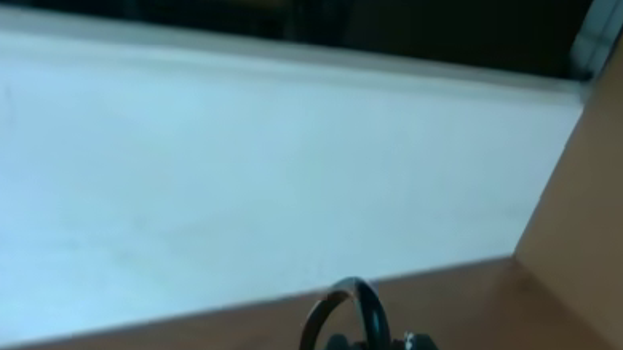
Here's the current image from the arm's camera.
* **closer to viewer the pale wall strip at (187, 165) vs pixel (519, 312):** the pale wall strip at (187, 165)
